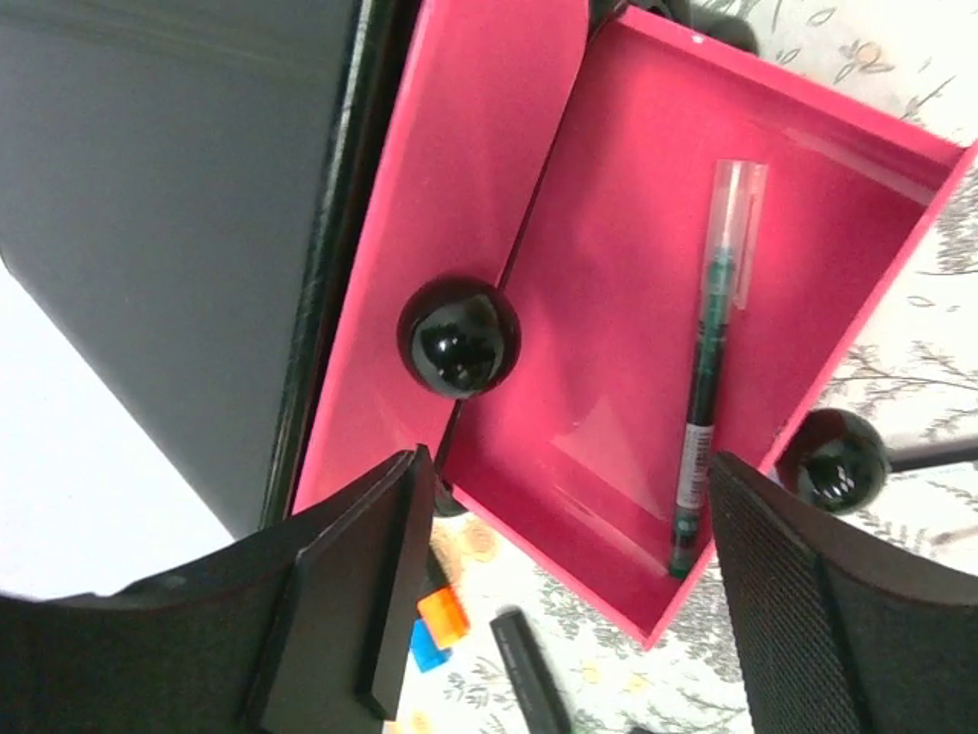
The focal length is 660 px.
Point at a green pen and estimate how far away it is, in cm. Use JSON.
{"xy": [738, 175], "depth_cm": 19.1}
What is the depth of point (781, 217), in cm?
19.2
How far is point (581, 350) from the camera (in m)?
0.240
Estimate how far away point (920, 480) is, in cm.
24.9
